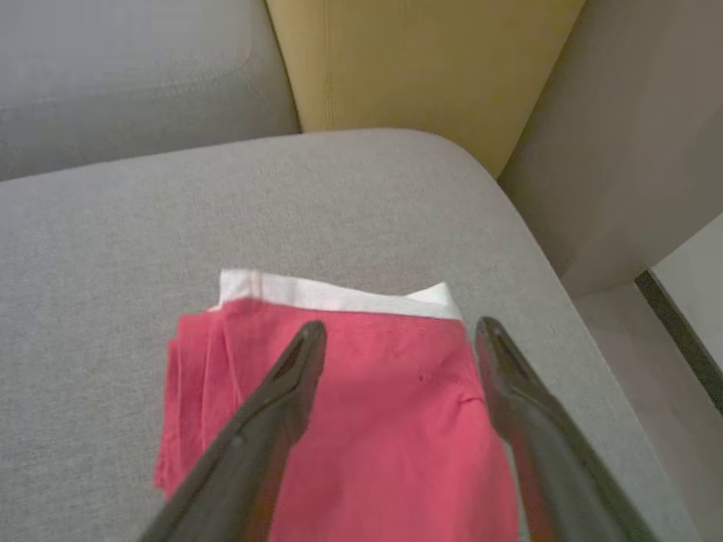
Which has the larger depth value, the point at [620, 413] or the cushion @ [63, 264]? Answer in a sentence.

Of the point at [620, 413] and the cushion @ [63, 264], the one with the larger depth is the cushion @ [63, 264].

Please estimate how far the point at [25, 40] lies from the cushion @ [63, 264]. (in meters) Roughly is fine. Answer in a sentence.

The straight-line distance between the point at [25, 40] and the cushion @ [63, 264] is 0.35 meters.

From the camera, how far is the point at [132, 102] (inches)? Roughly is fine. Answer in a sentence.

The point at [132, 102] is at a depth of 17 inches.

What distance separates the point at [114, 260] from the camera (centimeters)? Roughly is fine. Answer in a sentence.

Looking through the camera, the point at [114, 260] is about 26 centimeters away.

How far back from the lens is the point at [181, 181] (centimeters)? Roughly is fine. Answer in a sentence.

The point at [181, 181] sits 31 centimeters from the camera.

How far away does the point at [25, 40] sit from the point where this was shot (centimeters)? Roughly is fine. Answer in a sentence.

The camera is separated from the point at [25, 40] by 43 centimeters.

